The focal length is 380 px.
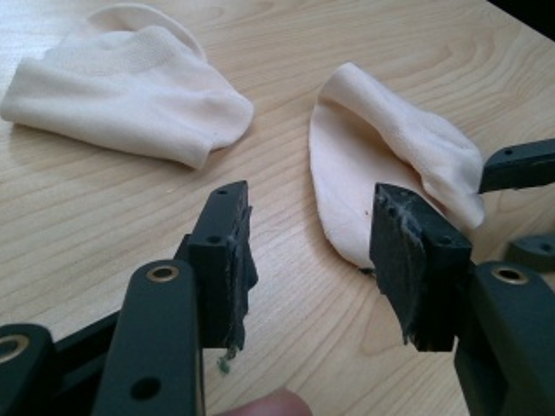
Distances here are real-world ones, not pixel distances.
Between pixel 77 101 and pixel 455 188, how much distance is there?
0.163 m

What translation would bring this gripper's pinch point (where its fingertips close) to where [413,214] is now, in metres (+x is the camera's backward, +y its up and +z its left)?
(0.031, 0.006, -0.021)

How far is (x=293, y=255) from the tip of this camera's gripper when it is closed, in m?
0.041

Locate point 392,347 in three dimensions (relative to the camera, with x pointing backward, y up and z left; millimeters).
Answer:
(-140, -52, -43)

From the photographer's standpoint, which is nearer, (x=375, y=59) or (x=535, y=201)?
(x=535, y=201)

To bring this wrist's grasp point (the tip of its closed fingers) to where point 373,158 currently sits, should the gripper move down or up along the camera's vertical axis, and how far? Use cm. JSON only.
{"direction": "up", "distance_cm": 3.3}

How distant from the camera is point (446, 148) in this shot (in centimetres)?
17.4

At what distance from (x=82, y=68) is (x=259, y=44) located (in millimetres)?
122

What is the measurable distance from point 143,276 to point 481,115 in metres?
0.279

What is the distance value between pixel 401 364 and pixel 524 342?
92 millimetres

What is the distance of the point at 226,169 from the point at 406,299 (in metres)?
0.111

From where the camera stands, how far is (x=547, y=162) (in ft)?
0.516

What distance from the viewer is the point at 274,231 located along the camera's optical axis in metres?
0.158

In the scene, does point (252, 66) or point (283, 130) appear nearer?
point (283, 130)

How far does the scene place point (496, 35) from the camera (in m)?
0.401

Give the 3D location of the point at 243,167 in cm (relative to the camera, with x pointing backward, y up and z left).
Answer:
(-17.6, 1.9, 1.6)

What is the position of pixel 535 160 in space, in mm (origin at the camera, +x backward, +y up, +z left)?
(-158, 20, -109)

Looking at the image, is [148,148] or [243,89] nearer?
[148,148]

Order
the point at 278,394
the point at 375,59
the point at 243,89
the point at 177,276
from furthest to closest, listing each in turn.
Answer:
the point at 375,59
the point at 243,89
the point at 278,394
the point at 177,276

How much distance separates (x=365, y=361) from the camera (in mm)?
133

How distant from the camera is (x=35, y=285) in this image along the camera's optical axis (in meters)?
0.118

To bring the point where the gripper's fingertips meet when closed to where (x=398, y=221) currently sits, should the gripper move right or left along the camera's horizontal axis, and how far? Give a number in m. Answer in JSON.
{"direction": "right", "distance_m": 0.019}

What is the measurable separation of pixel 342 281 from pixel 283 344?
3.7 cm

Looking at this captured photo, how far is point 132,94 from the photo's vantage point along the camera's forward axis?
16.4 centimetres

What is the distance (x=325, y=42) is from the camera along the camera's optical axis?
278 mm

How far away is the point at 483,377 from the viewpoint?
0.216 ft

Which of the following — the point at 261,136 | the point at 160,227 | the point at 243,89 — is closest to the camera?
the point at 160,227
